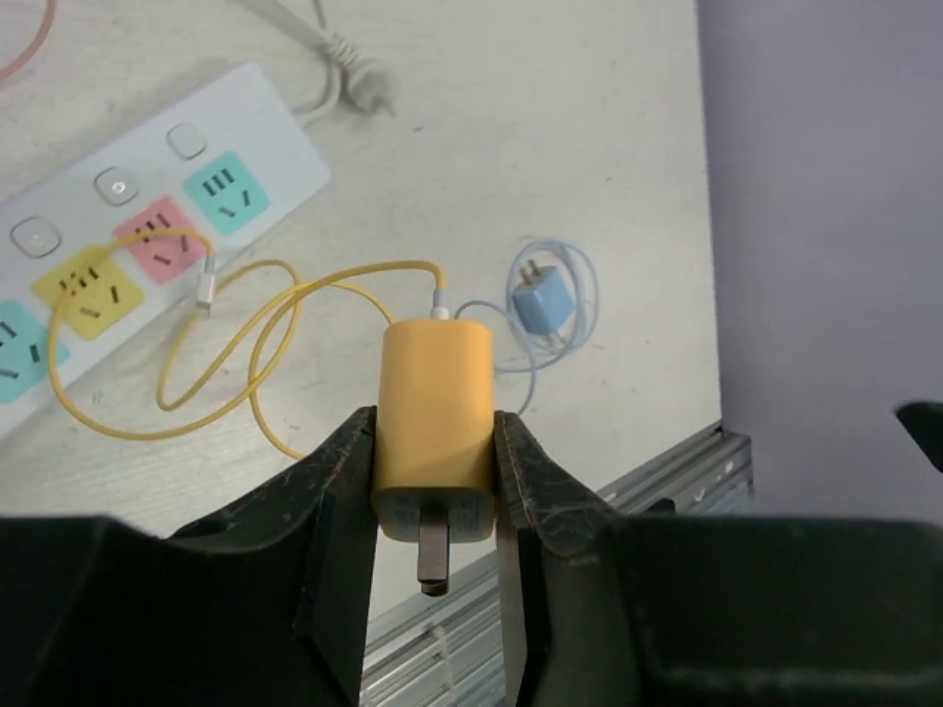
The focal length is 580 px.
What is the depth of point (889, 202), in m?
0.590
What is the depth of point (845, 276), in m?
0.635
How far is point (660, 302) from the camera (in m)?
0.628
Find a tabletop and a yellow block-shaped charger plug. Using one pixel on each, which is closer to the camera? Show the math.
Tabletop: pixel (560, 133), depth: about 51.0 cm
Yellow block-shaped charger plug: pixel (435, 420), depth: about 12.5 cm
Compare the depths: 12.5 < 51.0
Closer to the camera: yellow block-shaped charger plug
